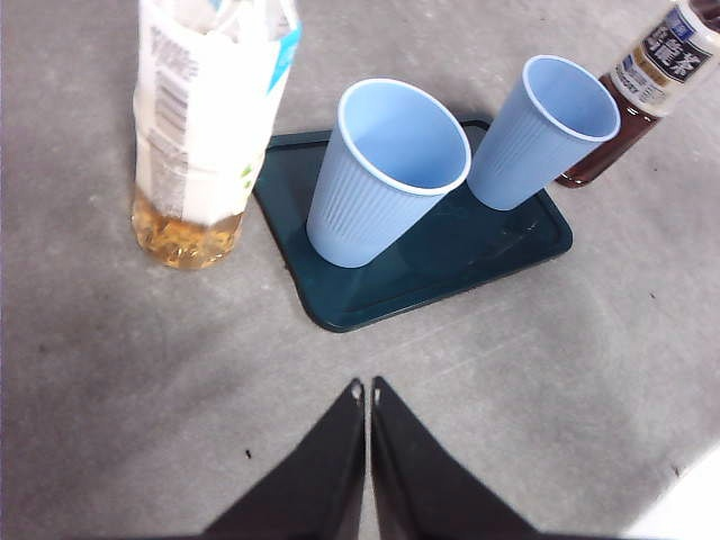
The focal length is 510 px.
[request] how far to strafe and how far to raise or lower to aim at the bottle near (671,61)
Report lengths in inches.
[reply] Right 9.1 inches / up 3.3 inches.
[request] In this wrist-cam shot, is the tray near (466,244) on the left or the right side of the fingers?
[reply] Right.
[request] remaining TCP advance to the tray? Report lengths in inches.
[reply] Roughly 11.9 inches.
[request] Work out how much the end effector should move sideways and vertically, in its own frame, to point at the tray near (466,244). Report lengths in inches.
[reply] Right 3.2 inches / down 2.3 inches.
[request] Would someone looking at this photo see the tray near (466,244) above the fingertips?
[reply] Yes.
